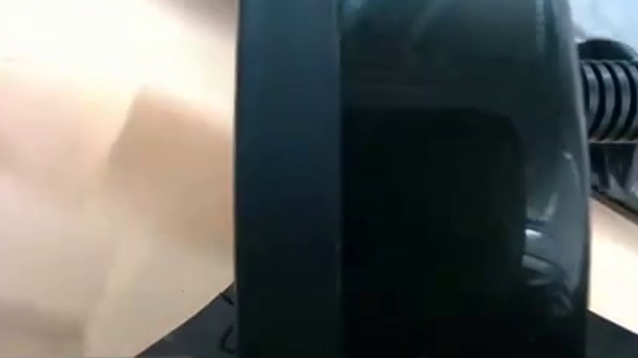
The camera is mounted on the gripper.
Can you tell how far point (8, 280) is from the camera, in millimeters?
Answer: about 143 millimeters
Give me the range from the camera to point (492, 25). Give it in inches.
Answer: about 2.4 inches
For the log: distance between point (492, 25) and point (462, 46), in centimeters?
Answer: about 0.5 centimeters
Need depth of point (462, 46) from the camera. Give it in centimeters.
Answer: about 5.9 centimeters
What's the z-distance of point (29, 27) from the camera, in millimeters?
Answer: about 157 millimeters
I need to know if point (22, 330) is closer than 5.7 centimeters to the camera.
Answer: no
